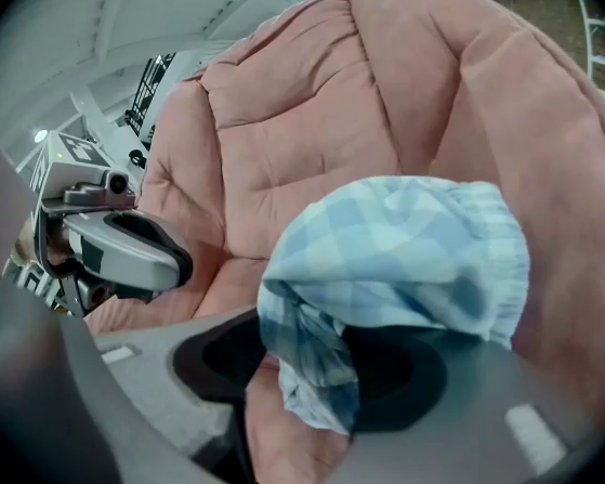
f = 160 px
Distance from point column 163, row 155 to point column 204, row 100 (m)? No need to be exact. 0.17 m
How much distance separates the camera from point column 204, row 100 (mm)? 277 mm
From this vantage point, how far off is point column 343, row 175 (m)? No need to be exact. 0.23 m
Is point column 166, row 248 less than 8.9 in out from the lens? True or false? true
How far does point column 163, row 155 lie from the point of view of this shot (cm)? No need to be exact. 26 cm
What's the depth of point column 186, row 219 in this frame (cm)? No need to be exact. 29 cm
